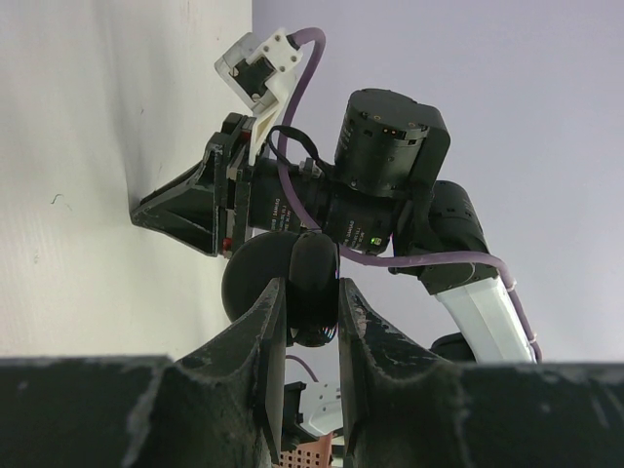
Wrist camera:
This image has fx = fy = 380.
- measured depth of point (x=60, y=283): 9.4 in
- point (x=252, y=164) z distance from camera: 10.5 in
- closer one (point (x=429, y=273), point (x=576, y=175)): Point (x=429, y=273)
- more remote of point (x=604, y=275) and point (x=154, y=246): Point (x=604, y=275)
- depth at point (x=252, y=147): 10.1 in
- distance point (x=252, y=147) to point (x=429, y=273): 6.2 in
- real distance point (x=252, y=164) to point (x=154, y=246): 6.1 in
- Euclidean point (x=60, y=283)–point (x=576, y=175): 32.2 in
